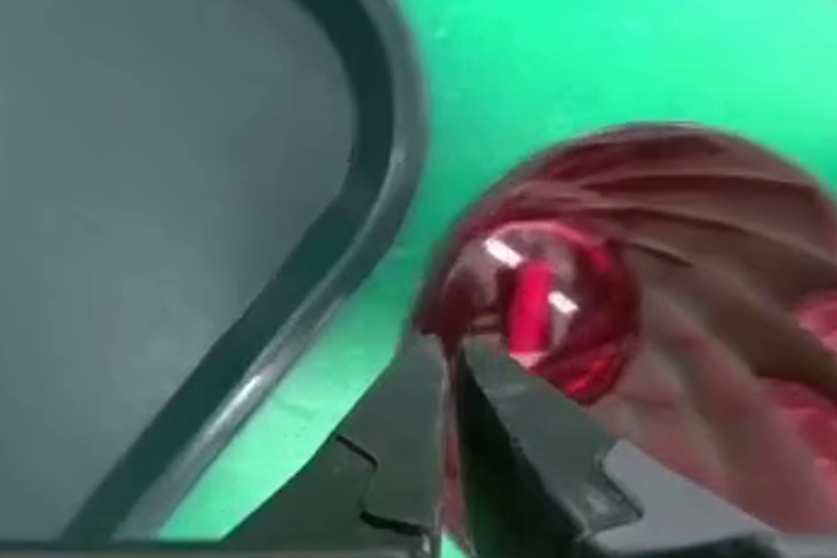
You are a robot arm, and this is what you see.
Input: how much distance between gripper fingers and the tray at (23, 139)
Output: I'd put it at 18.1 cm.
